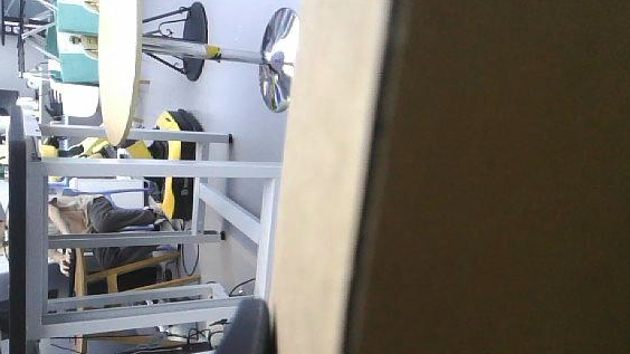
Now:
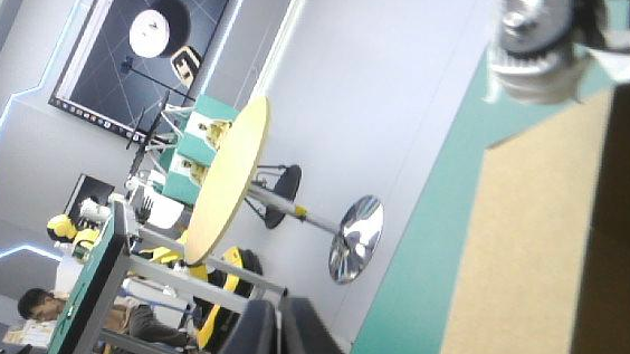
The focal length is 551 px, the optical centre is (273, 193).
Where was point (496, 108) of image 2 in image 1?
out of view
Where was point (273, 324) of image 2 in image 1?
on the gripper
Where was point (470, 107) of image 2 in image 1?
out of view
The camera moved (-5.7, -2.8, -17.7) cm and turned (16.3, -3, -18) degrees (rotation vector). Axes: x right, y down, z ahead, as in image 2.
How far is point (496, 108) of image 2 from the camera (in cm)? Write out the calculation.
In image 1: out of view, so can't triangulate
Depth ≈ 58.2 cm
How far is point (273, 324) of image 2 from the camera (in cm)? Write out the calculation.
In image 1: it moves with the camera, so can't triangulate
Depth ≈ 10.3 cm
